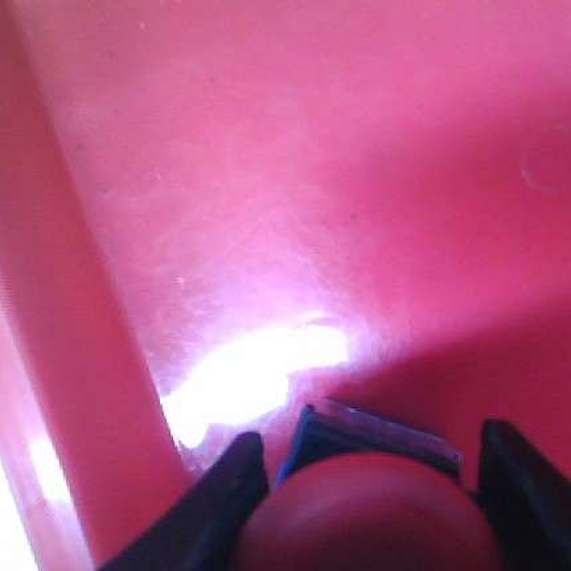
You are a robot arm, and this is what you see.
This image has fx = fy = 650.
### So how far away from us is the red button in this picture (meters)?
0.083 metres

